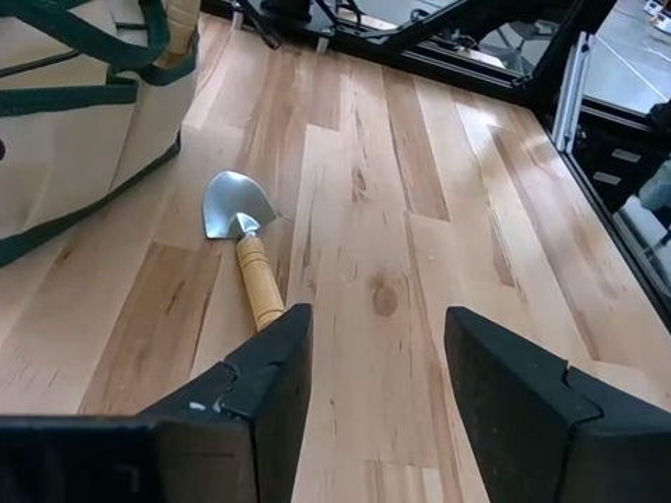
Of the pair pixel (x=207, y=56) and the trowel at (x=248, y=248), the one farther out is pixel (x=207, y=56).
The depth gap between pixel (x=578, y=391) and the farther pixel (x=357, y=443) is sixteen centimetres.
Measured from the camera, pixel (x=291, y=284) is twenty-nine centimetres away.
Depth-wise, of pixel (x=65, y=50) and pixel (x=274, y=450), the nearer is pixel (x=274, y=450).
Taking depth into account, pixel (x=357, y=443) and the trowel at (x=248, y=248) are thirteen centimetres apart.
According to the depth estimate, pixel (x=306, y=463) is twenty-one centimetres from the camera.
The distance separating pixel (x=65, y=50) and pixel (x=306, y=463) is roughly twenty-one centimetres.
